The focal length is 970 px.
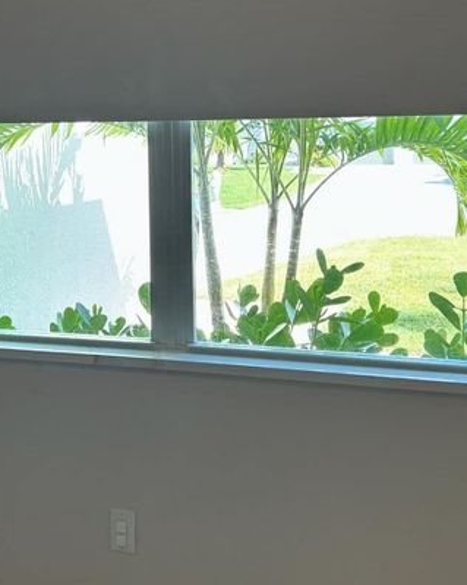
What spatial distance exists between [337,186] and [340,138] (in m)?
0.12

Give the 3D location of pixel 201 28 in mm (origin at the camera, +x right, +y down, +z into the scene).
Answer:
(-80, -666, 2397)

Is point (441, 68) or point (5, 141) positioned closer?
point (441, 68)

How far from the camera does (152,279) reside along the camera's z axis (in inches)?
104

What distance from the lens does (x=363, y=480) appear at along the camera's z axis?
2.49 metres

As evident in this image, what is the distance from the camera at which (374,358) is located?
2491 mm

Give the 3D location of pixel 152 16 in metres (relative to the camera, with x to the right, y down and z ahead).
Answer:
(-0.21, -0.71, 2.43)

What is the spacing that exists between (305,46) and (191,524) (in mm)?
1283

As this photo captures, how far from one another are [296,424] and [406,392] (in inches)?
11.6

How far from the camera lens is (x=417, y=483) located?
2.45 metres

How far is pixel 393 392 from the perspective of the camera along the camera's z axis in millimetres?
2426

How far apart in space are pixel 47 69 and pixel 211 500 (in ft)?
4.02

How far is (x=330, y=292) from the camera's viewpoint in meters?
2.52

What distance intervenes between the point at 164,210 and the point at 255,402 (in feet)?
1.82

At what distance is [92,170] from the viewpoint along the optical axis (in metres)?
2.64

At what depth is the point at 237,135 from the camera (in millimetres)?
2512

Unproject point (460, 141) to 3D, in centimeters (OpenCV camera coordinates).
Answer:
(55, -37, 237)

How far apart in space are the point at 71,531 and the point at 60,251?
0.78 m

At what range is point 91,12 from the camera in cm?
247
